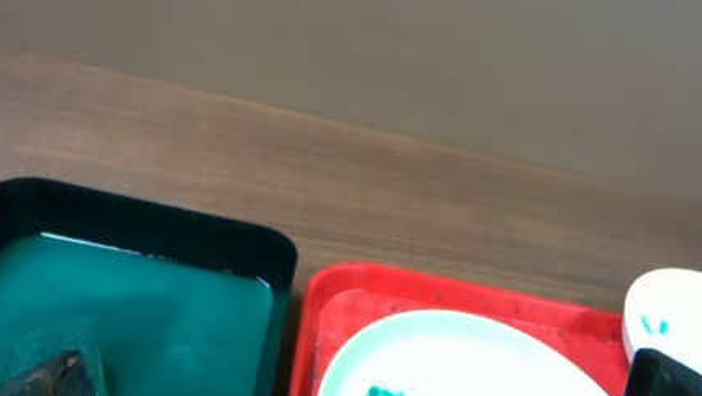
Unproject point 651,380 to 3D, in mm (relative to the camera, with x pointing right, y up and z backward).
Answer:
(50, -30, -87)

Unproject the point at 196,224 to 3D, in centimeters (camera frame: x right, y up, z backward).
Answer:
(-9.7, -1.6, -33.6)

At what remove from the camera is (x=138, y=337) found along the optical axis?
0.295 m

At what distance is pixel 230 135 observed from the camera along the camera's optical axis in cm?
52.1

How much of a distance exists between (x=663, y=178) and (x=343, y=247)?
18.84 inches

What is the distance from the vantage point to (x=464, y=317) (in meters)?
0.341

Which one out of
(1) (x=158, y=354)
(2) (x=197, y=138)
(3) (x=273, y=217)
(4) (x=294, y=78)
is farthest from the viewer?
(4) (x=294, y=78)

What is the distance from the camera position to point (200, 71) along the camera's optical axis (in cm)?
58.8

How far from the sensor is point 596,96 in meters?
0.605

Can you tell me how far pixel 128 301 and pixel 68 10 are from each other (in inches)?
15.14

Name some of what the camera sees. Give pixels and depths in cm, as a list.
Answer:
- red tray (304, 372): 29.7 cm

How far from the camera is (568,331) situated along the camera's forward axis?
384 mm

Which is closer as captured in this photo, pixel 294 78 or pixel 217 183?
pixel 217 183

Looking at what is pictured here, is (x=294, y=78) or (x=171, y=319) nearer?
(x=171, y=319)

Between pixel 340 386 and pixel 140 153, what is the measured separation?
28.0 centimetres

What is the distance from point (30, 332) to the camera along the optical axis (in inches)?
11.06

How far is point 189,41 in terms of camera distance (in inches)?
22.44

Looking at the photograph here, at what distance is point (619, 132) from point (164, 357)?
56.8 centimetres
